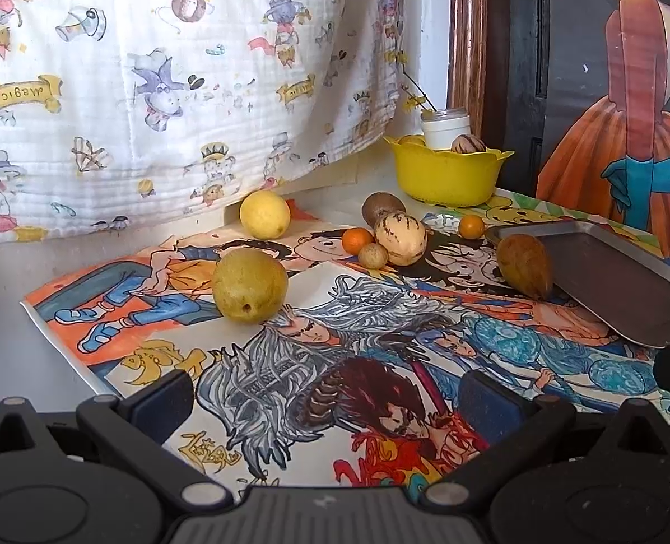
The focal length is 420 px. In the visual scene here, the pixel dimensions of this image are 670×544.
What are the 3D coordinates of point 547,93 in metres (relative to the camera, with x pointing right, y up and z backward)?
(0.508, 0.426, -0.834)

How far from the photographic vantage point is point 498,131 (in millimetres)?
911

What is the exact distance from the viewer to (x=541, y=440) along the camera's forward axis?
0.074 m

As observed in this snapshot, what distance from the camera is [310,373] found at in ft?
0.788

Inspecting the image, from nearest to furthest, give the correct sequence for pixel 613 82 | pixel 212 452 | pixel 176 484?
pixel 176 484
pixel 212 452
pixel 613 82

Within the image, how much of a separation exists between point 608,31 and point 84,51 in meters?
1.020

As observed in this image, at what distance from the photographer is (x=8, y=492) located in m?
0.046

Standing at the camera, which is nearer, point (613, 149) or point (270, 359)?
point (270, 359)

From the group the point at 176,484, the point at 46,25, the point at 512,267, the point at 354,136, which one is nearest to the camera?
the point at 176,484

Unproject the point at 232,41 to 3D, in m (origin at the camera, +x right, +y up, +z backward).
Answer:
(-0.101, 0.230, -0.360)

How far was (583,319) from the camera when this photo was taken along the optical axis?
0.330 meters

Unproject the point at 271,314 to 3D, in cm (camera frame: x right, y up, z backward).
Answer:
(-4.5, -3.0, -29.1)

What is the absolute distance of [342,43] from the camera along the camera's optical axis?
21.67 inches

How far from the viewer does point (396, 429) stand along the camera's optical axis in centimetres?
19.4

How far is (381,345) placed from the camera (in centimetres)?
27.5

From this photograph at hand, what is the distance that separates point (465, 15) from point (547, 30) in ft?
0.907

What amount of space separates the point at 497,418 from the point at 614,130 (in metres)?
0.976

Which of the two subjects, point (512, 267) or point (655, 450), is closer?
point (655, 450)

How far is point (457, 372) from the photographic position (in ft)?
0.806

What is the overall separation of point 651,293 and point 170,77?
540 mm

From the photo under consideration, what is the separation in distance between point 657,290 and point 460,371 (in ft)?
1.040

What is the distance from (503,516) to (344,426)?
0.482 ft

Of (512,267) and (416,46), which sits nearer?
(512,267)
